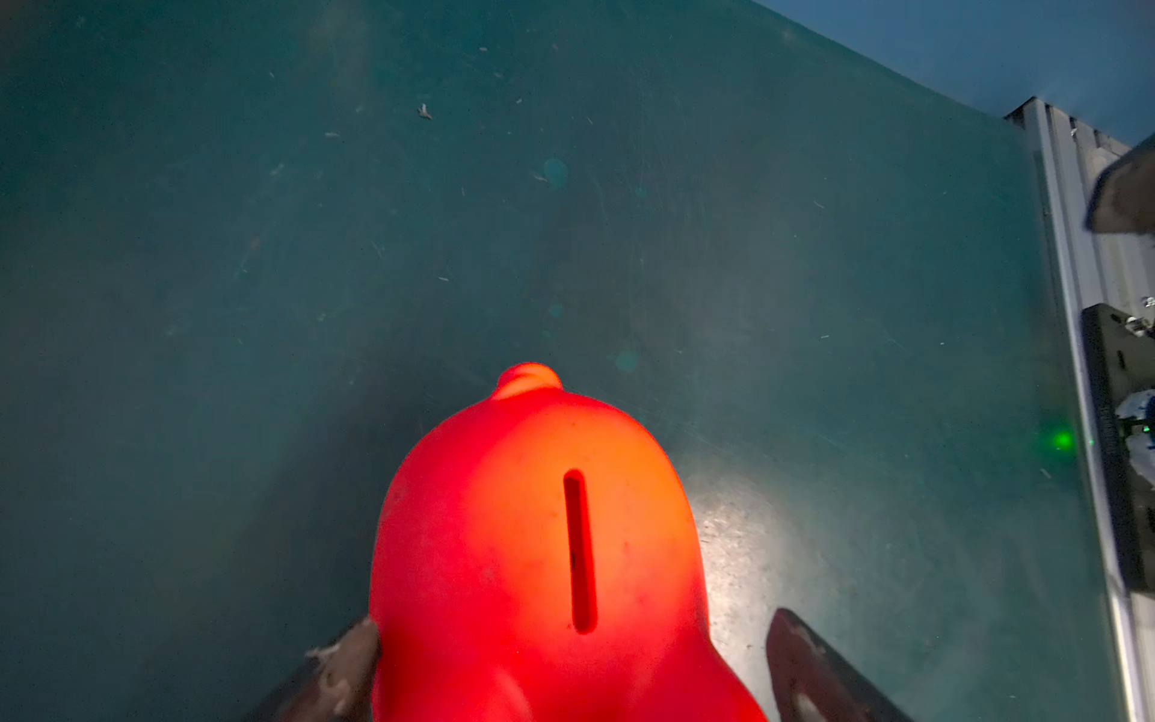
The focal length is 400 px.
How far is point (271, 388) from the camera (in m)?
0.170
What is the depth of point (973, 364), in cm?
24.3
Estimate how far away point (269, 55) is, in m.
0.211
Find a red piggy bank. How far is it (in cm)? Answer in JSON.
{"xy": [539, 592], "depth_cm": 8.5}
